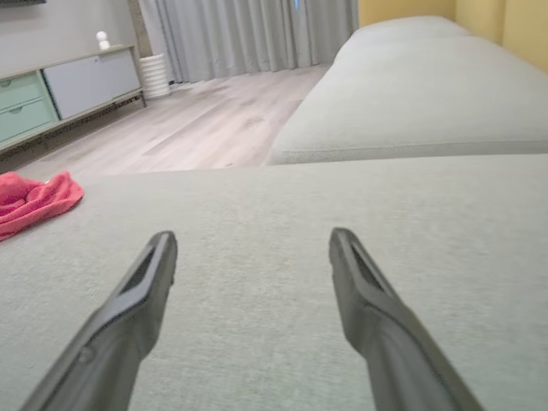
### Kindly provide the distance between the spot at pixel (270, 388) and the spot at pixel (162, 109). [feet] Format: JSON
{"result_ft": 10}

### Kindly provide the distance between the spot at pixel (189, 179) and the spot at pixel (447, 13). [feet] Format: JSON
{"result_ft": 8}

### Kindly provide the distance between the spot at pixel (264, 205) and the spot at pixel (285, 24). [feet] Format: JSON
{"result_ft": 12}

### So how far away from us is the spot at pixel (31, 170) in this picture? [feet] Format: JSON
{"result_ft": 7}

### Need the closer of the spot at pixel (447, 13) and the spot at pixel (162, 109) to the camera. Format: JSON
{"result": "spot at pixel (447, 13)"}

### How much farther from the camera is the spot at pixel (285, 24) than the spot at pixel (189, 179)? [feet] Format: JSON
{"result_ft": 10}

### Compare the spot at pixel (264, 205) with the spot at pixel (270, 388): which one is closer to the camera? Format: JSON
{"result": "spot at pixel (270, 388)"}

